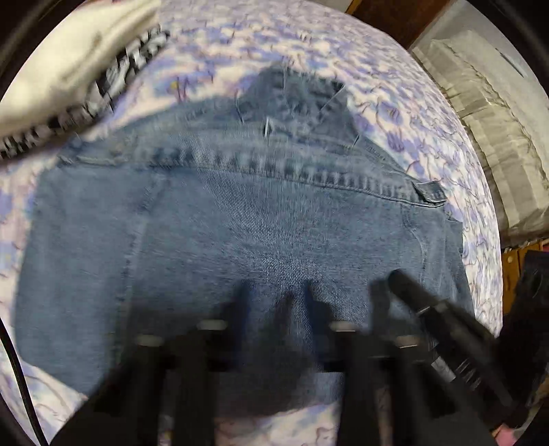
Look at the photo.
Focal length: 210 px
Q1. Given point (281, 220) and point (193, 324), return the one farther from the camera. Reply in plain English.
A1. That would be point (281, 220).

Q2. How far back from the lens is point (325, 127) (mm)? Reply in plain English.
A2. 213 mm from the camera.

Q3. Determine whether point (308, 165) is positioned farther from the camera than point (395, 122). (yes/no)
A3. no

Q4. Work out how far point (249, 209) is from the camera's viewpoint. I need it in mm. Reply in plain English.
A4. It's roughly 167 mm from the lens.

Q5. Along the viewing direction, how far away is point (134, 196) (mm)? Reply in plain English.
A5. Its depth is about 146 mm.

